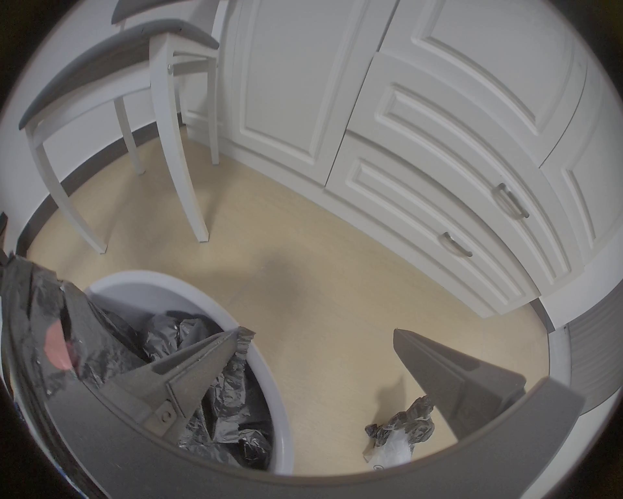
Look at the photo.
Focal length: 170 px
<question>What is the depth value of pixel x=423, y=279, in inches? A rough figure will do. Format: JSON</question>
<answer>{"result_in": 19}</answer>
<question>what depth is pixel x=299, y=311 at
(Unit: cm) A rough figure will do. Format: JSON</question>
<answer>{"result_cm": 35}</answer>
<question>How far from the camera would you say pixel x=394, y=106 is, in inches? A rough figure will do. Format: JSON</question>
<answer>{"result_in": 10}</answer>
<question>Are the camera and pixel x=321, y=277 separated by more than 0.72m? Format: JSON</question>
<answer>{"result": false}</answer>
